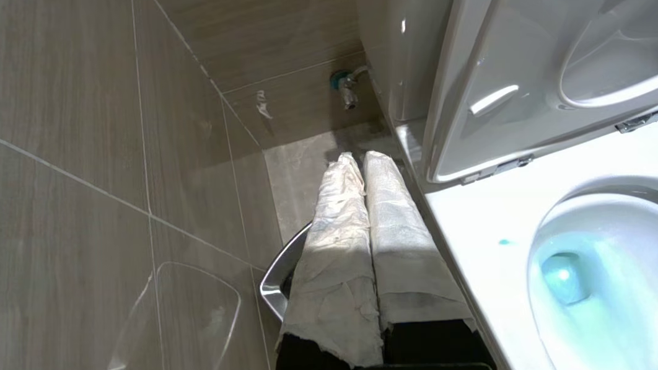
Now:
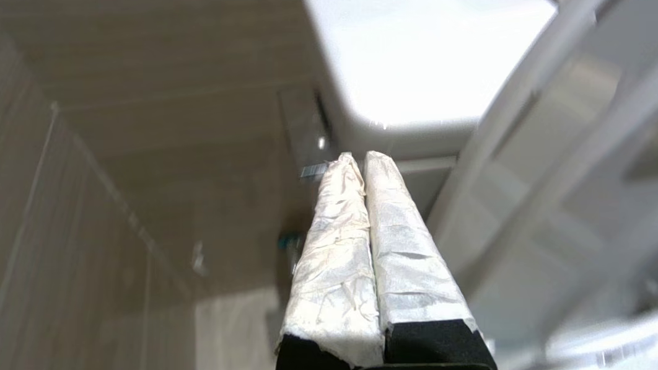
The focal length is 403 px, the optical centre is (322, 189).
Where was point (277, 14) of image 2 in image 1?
out of view
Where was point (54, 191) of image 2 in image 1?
[146, 36]
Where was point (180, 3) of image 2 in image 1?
out of view
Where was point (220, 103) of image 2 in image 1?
out of view
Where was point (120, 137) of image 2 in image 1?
out of view
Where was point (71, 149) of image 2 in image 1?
[147, 1]
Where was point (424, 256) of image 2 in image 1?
on the gripper
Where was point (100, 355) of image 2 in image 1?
[207, 169]
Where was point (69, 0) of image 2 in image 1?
out of view
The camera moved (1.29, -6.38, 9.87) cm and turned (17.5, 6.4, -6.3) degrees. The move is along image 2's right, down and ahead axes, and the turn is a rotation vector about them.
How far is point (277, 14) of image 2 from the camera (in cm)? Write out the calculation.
In image 1: out of view, so can't triangulate
Depth by eye ≈ 40.8 cm
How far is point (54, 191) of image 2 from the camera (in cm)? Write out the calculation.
In image 1: (146, 36)
Lens distortion: small
With the camera's turn undone = (146, 36) rotated by (-17.5, -6.4, 6.3) degrees = (116, 141)
Shift in x = 116 - 54 = 62 px
Pixels from centre = 116 - 322 = -206 px
Depth = (focal length · move right - pixels from centre · move ahead) / shift = (403 · 1.29 - (-206) · 9.87) / 62 = (519.87 - (-2033.22)) / 62 = 2553.09 / 62 = 41.2 cm
